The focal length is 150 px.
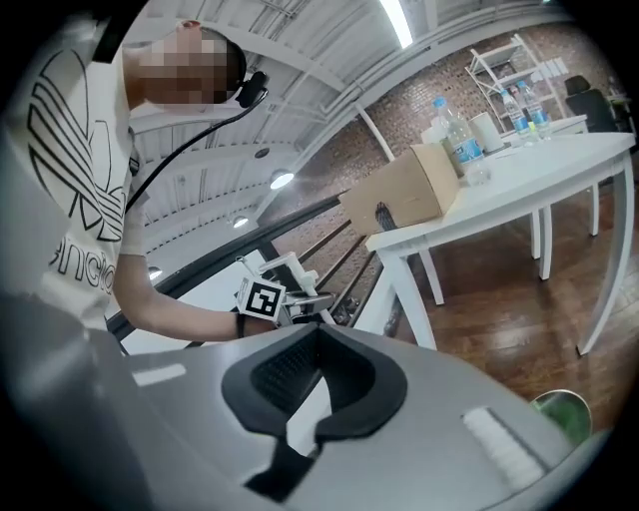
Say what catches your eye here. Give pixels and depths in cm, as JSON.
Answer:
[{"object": "cardboard box", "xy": [405, 195], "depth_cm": 32.6}]

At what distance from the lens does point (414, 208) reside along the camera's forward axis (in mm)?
324

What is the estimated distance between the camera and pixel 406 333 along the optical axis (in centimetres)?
88.1

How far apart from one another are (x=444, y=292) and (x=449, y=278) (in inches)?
5.14

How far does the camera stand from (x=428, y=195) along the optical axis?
0.905 feet

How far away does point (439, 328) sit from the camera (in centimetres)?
74.4

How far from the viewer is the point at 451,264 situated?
3.275 ft

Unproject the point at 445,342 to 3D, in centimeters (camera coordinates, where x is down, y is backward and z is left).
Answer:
(49.9, -63.8, -71.2)

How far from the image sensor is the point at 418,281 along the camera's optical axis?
119.7 cm

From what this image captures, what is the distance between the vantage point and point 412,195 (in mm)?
309

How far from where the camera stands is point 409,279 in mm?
413

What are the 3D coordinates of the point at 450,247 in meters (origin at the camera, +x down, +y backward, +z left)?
(-0.069, -1.066, -1.126)

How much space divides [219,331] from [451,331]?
110.1cm
